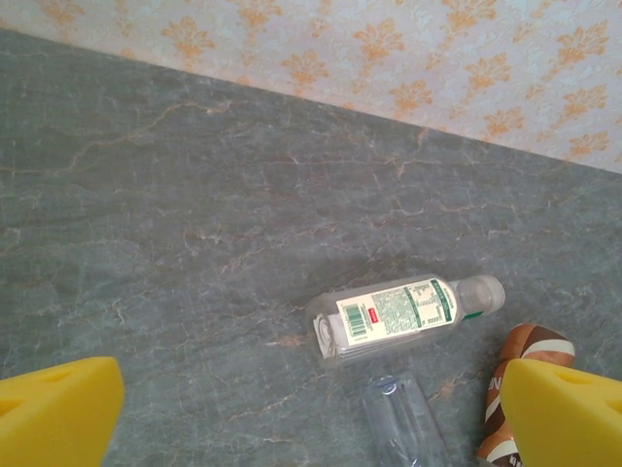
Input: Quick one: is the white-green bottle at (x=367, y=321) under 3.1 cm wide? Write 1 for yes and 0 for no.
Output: 0
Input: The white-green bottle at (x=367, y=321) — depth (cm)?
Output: Approximately 31.4 cm.
